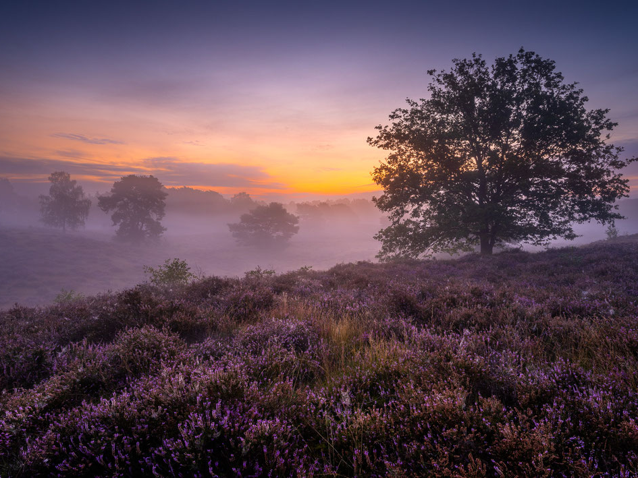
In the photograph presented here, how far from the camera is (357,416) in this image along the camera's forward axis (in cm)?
217

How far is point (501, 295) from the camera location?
20.1ft

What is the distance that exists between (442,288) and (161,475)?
267 inches

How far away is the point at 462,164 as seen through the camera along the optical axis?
1692 centimetres

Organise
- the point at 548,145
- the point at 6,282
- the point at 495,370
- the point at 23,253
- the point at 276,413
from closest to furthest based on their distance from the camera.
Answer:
the point at 276,413 → the point at 495,370 → the point at 548,145 → the point at 6,282 → the point at 23,253

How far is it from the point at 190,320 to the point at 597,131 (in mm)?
21908

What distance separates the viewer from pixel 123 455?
189 cm

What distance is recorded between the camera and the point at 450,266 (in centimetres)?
1276

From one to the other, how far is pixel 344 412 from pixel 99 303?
872 centimetres

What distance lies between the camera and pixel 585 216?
50.4 feet

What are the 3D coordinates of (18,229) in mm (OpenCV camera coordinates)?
(-70933, -2173, 70338)

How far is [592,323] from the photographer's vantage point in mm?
4232

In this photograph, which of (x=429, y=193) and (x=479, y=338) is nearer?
(x=479, y=338)

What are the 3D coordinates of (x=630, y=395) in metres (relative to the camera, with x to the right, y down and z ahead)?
(2.48, 1.25, 2.06)

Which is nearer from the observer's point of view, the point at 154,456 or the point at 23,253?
the point at 154,456

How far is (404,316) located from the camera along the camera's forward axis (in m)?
5.45

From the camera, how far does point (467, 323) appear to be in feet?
15.1

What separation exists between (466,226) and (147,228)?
66139mm

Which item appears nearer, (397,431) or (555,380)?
(397,431)

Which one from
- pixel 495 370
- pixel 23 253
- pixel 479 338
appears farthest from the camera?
pixel 23 253

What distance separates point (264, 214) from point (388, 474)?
240 feet

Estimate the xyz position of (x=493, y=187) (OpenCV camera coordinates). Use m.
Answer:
(11.19, -3.26, 17.10)

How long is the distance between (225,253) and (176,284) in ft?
214
